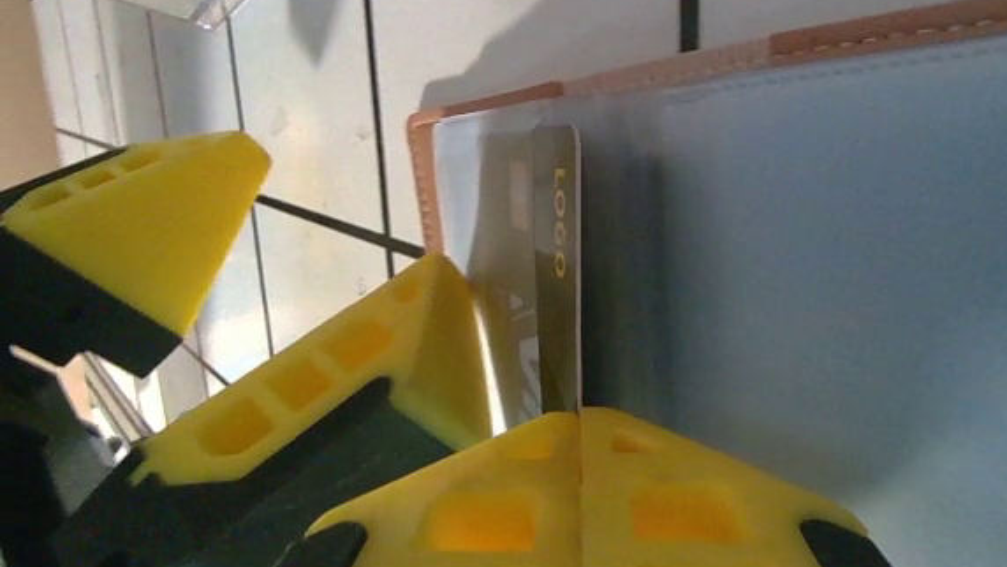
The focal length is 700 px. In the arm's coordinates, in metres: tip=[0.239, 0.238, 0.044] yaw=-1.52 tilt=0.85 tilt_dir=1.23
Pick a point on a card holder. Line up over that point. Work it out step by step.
Card holder: pixel (881, 257)
Where the gripper would land: (701, 383)
Gap right in the image ≈ 0.027 m
Gap up in the image ≈ 0.026 m
Image right, in the arm's axes = (cos(yaw), sin(yaw)) = (cos(-1.52), sin(-1.52)) = (0.051, -0.999)
Image up, in the arm's axes = (-sin(yaw), cos(yaw)) = (0.999, 0.051)
Move = gap right × image right + gap up × image up = 0.027 × (0.051, -0.999) + 0.026 × (0.999, 0.051) = (0.027, -0.026) m
Goal = tip + move = (0.239, 0.238) + (0.027, -0.026) = (0.266, 0.212) m
Distance to move = √(0.027² + (-0.026)²) = 0.037 m
Lined up already (within 0.02 m)? 0.037 ≥ 0.02, so no
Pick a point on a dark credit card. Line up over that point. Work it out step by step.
Dark credit card: pixel (558, 240)
Where the gripper would land: (701, 383)
Gap right in the image ≈ -0.018 m
Gap up in the image ≈ 0.023 m
Image right, in the arm's axes = (cos(yaw), sin(yaw)) = (cos(-1.52), sin(-1.52)) = (0.051, -0.999)
Image up, in the arm's axes = (-sin(yaw), cos(yaw)) = (0.999, 0.051)
Move = gap right × image right + gap up × image up = -0.018 × (0.051, -0.999) + 0.023 × (0.999, 0.051) = (0.022, 0.019) m
Goal = tip + move = (0.239, 0.238) + (0.022, 0.019) = (0.261, 0.257) m
Distance to move = √(0.022² + 0.019²) = 0.029 m
Lined up already (within 0.02 m)? 0.029 ≥ 0.02, so no
